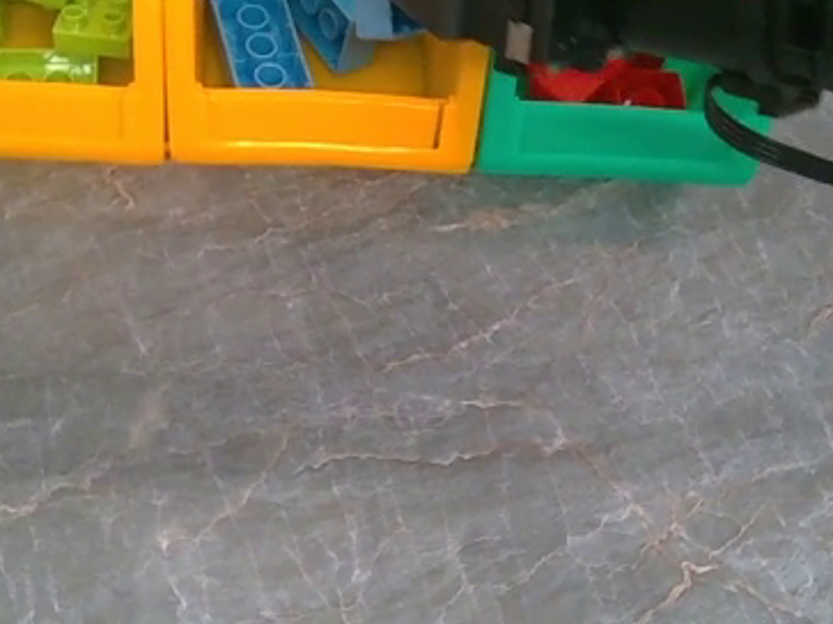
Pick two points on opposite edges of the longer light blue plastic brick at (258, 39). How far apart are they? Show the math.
True size: about 3.2 cm
Endpoints: (223, 50), (293, 30)
Apparent size = sqrt((293 - 223)^2 + (50 - 30)^2) = 73 px
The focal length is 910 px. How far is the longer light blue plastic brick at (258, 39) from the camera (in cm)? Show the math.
Distance from the camera = focal length * true size / apparent size = 910 * 3.2 / 73 = 39.9 cm
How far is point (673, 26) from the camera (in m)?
0.22
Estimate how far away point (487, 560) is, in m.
0.33
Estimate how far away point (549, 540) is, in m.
0.34
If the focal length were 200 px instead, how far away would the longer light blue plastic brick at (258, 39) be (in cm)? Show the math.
Distance from the camera = focal length * true size / apparent size = 200 * 3.2 / 73 = 8.8 cm
